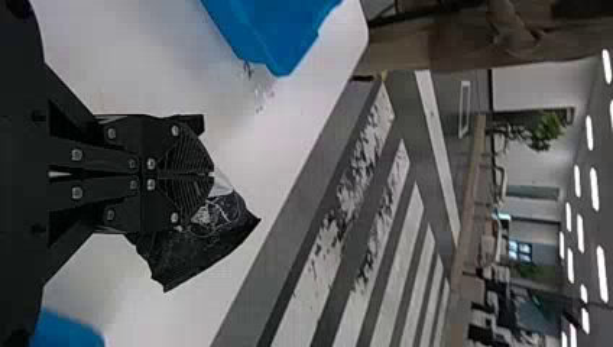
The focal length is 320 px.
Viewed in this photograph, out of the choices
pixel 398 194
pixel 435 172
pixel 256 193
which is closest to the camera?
pixel 256 193

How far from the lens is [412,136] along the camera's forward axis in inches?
140.14

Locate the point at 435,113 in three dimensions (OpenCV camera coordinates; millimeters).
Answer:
(1743, -821, 4387)

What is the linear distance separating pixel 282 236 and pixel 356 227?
0.875 metres

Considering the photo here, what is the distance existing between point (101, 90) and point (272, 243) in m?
1.488

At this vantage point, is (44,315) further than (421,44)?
No

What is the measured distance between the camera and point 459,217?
6347 mm

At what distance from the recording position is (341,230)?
227.7cm

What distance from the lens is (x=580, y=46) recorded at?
1.098m

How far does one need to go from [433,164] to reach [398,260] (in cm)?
169.0

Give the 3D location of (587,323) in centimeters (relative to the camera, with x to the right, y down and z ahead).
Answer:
(644.6, 353.2, 729.6)

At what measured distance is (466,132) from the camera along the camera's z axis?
6.610 metres

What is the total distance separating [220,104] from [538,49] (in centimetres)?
125.2

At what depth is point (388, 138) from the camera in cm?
294.1

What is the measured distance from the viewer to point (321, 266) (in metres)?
2.071

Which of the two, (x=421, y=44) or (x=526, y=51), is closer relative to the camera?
(x=526, y=51)

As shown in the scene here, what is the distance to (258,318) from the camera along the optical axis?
161.7 cm
